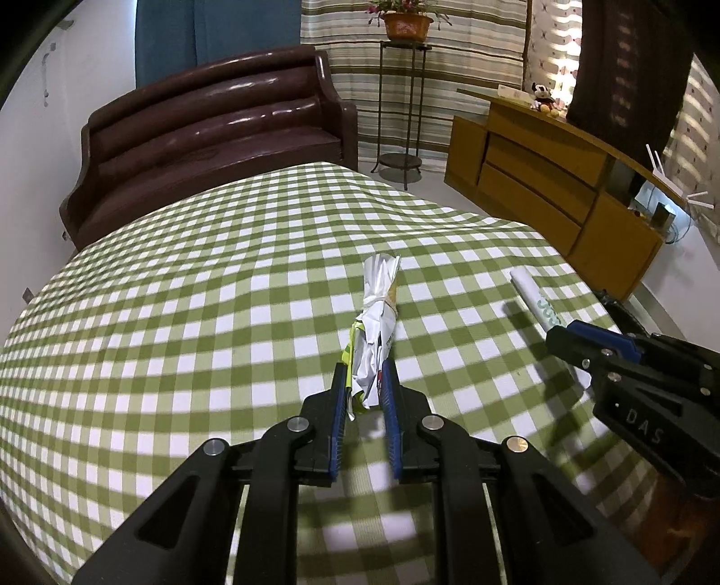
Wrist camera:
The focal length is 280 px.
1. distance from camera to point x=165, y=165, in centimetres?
118.7 cm
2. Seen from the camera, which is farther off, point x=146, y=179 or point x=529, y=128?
Point x=146, y=179
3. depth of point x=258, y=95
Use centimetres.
133.4 cm
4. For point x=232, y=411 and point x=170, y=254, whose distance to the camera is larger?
Point x=170, y=254
